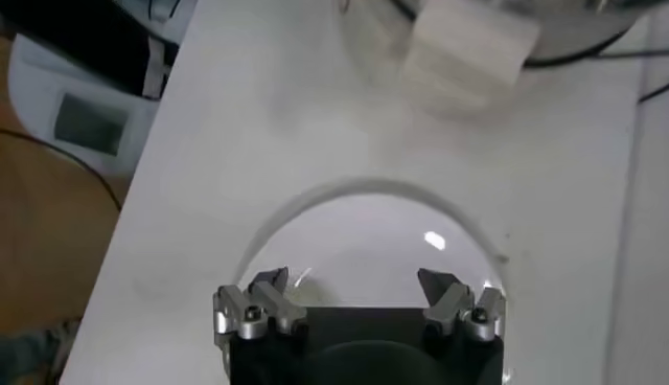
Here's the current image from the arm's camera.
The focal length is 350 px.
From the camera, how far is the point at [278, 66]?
42.2 cm.
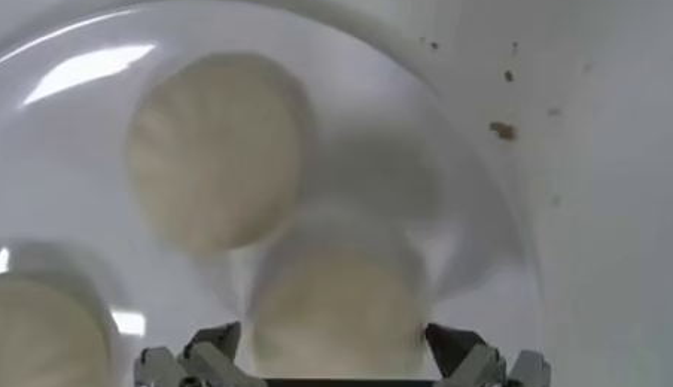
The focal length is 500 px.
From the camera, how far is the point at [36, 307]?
20.5 cm.
